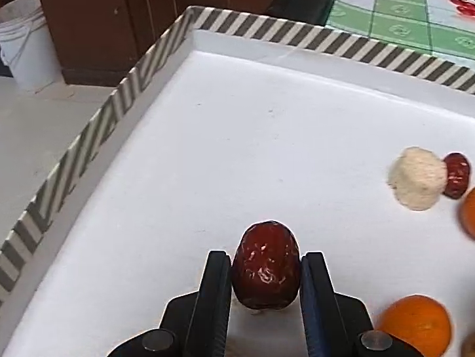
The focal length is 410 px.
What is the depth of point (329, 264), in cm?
18.2
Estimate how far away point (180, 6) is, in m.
1.41
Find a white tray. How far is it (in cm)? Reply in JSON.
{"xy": [268, 29], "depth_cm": 26.1}
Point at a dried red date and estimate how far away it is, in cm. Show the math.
Pixel: (265, 263)
Edge pixels: (266, 221), (266, 310)
Apparent size = 310 - 221 = 89 px
Actual size ≈ 2.7 cm
Depth = focal length * actual size / apparent size = 410 * 2.7 / 89 = 12.4 cm
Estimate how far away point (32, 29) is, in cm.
142.2
